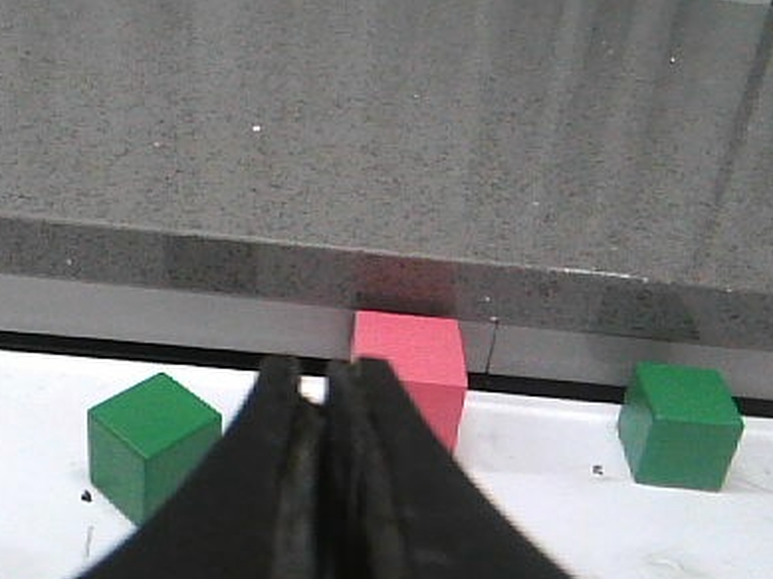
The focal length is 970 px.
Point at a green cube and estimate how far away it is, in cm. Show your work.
Location: (680, 427)
Edges: (619, 419), (741, 434)
Span in the image = sqrt((741 - 619)^2 + (434 - 419)^2) = 123 px
Real span ≈ 6.7 cm
Depth = focal length * real span / span in the image = 970 * 6.7 / 123 = 52.8 cm
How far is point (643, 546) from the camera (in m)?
0.50
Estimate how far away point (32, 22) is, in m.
0.83
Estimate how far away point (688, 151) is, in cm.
72.0
